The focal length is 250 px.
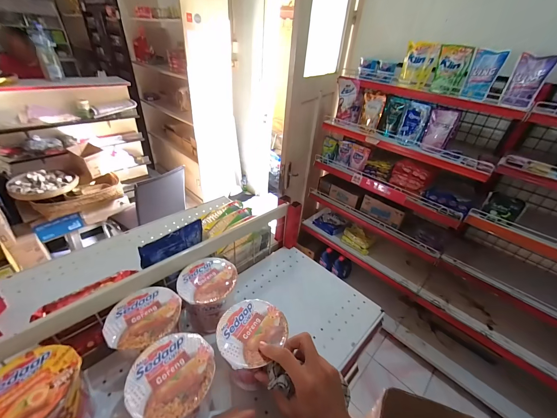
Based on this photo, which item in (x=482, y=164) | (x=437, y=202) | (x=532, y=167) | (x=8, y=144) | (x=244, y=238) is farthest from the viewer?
(x=8, y=144)

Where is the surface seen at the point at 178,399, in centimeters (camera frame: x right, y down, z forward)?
(-12.3, 23.4, 30.9)

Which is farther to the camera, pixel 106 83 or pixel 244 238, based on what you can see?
pixel 106 83

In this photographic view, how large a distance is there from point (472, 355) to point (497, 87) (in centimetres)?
141.5

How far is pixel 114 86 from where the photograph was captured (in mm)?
1932

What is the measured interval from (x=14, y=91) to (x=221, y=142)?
1458 mm

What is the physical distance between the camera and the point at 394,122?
1318mm

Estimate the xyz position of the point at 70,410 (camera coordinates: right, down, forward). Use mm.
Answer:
(-264, 255, 319)

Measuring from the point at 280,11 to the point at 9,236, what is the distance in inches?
91.20

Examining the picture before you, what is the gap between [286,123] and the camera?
1272 millimetres

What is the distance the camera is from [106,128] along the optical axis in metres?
2.05

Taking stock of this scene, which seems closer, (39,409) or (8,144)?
(39,409)

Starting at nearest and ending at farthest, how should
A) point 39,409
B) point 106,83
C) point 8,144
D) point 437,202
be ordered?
1. point 39,409
2. point 437,202
3. point 8,144
4. point 106,83

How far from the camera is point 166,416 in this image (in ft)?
0.96

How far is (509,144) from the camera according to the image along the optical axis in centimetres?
115.6

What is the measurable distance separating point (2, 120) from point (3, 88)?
20.7cm

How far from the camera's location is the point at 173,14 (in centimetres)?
184.9

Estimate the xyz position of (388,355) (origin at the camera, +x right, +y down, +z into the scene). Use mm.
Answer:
(690, 915, 1578)

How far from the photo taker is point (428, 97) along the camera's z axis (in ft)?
4.52

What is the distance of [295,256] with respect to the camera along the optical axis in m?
0.68

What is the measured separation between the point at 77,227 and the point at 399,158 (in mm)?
2102

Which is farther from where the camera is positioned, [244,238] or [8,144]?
[8,144]

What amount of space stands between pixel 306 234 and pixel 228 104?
4.700 feet
